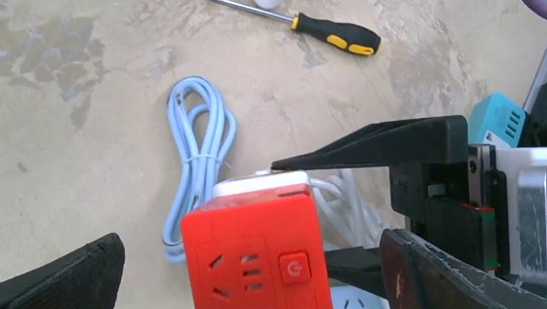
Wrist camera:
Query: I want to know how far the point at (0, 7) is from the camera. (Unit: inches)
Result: The depth is 15.3 inches.
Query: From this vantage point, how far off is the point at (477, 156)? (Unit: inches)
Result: Around 7.8 inches.
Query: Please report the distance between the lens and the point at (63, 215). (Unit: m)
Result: That's 0.337 meters.
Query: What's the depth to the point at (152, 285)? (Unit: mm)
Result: Its depth is about 336 millimeters.
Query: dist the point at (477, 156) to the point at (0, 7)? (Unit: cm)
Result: Around 41.3 centimeters.
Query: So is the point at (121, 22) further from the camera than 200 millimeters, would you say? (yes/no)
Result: yes
